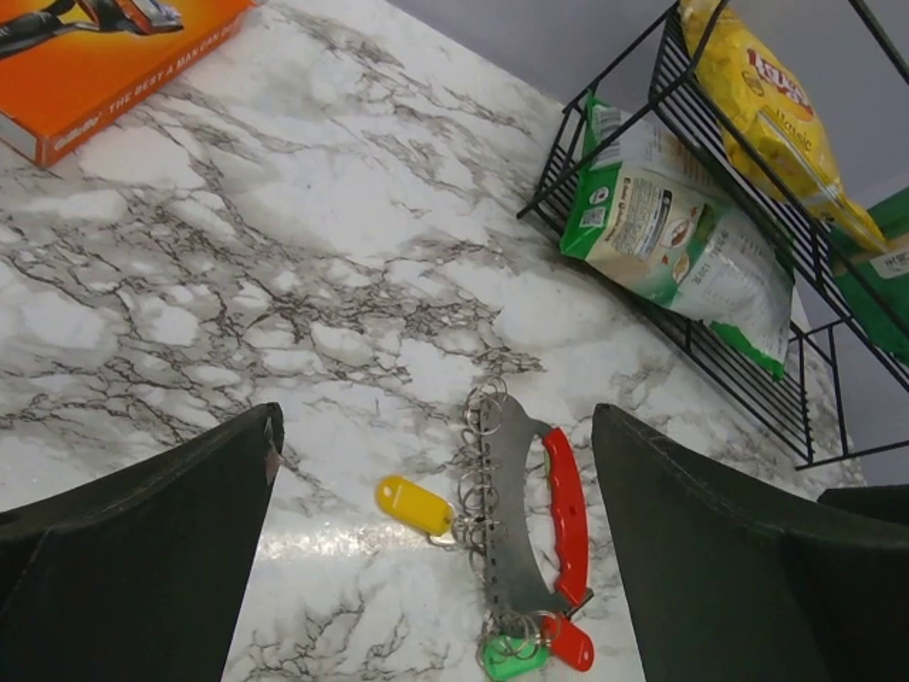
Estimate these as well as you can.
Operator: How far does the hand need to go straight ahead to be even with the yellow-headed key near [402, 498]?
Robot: 2.1 in
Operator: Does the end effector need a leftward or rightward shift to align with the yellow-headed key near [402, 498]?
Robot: left
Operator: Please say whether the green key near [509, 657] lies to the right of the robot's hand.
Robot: yes
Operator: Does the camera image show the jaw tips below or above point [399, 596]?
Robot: above
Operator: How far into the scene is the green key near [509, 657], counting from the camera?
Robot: 12.2 in
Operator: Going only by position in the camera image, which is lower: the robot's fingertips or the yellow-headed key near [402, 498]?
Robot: the yellow-headed key near [402, 498]
